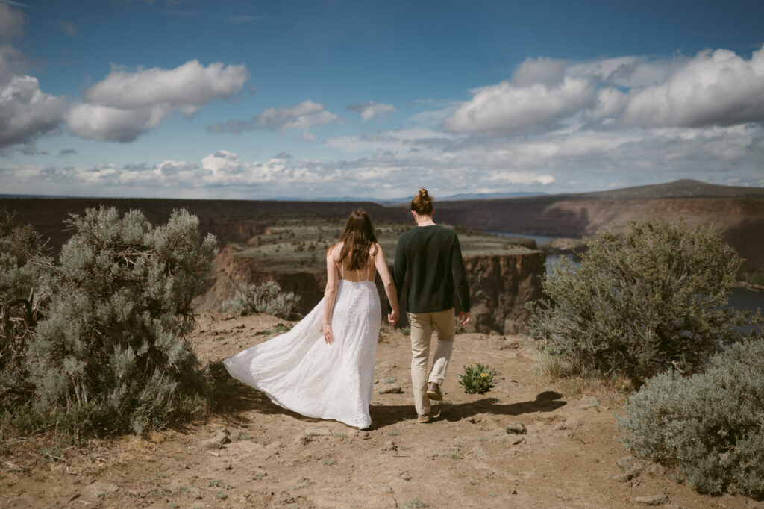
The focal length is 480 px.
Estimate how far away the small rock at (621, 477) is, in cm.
348.8
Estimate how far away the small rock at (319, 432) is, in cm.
439.1
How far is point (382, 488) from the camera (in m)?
3.342
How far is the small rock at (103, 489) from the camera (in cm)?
327.9
